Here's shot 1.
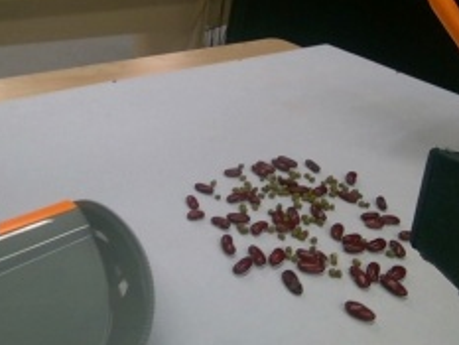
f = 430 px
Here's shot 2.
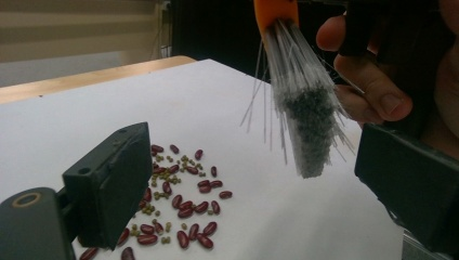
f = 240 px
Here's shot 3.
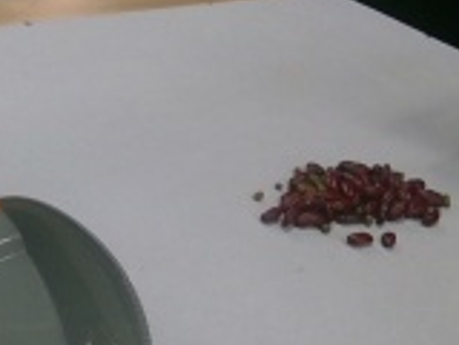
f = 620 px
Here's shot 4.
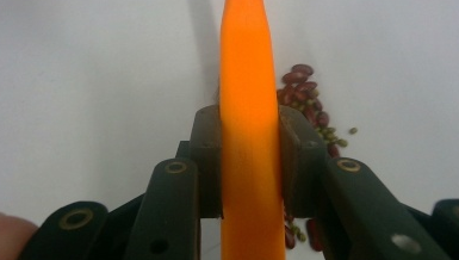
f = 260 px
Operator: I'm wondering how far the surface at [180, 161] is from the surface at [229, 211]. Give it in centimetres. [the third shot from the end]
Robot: 9.0 centimetres
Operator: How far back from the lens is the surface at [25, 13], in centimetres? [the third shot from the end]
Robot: 113.9 centimetres
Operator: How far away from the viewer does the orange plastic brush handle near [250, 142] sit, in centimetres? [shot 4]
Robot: 8.3 centimetres
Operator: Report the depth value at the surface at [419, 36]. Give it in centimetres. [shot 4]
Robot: 18.0 centimetres
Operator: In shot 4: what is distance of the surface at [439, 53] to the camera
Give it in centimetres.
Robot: 17.6 centimetres
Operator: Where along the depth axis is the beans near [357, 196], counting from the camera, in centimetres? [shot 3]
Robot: 36.2 centimetres
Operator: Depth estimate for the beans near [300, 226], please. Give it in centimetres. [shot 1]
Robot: 31.9 centimetres
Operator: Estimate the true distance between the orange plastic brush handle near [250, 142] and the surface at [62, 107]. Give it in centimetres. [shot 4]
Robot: 14.8 centimetres
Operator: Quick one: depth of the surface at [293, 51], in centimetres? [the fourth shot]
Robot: 17.9 centimetres
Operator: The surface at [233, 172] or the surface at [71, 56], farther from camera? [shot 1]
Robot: the surface at [71, 56]
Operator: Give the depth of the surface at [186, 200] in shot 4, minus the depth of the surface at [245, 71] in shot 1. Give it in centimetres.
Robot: -50.7 centimetres
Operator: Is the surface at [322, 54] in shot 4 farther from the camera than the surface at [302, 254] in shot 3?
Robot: no
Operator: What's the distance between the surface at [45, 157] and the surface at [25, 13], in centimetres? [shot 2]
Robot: 132.2 centimetres
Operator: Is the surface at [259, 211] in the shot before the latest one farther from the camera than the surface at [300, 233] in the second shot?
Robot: yes
